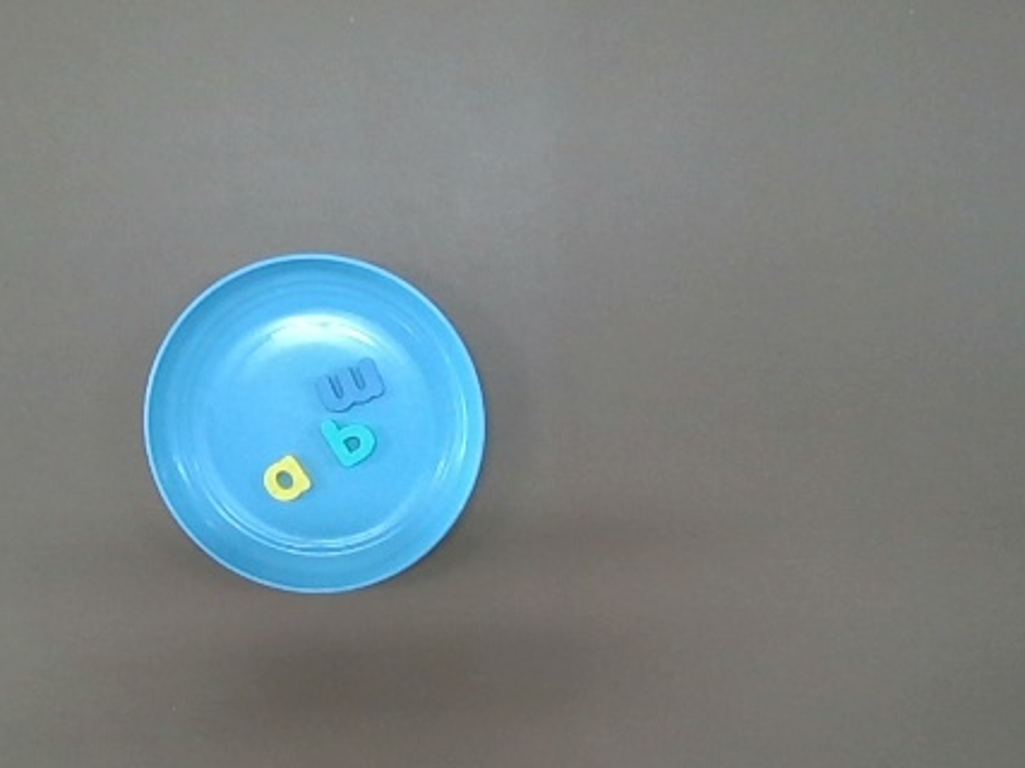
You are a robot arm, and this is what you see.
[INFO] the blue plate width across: 20 cm
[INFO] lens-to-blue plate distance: 55 cm
